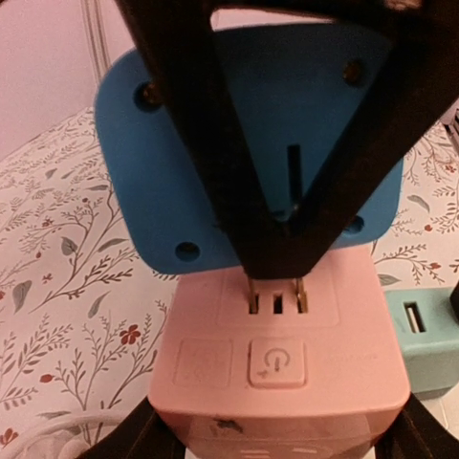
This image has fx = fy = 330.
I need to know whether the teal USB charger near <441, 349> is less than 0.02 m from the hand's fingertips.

No

